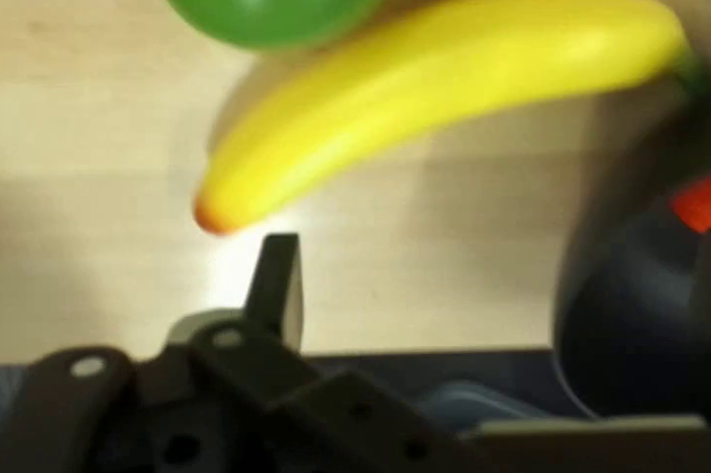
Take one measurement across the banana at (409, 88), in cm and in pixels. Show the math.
Real span ≈ 14.6 cm
Edge pixels: (210, 161), (655, 0)
Apparent span = √((655 − 210)² + (161 − 0)²) = 473 px
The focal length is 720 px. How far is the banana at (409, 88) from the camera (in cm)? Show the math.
Distance = focal length × real span ÷ apparent span = 720 × 14.6 ÷ 473 = 22.2 cm
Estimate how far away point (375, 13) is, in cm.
24.2
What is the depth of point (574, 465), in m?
0.09
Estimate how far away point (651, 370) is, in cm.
28.4
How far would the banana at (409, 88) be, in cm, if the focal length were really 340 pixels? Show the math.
Distance = focal length × real span ÷ apparent span = 340 × 14.6 ÷ 473 = 10.5 cm
